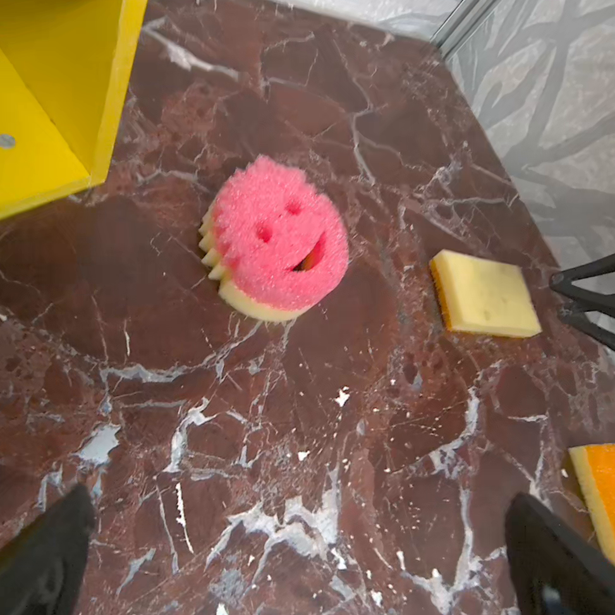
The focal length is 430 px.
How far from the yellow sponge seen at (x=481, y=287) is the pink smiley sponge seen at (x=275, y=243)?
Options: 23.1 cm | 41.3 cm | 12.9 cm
23.1 cm

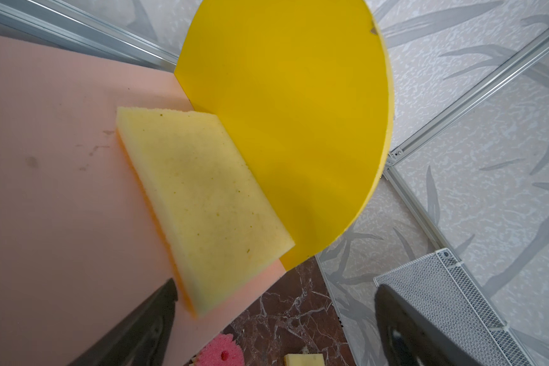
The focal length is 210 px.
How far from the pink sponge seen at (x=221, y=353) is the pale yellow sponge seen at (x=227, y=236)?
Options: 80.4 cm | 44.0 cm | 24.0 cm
44.0 cm

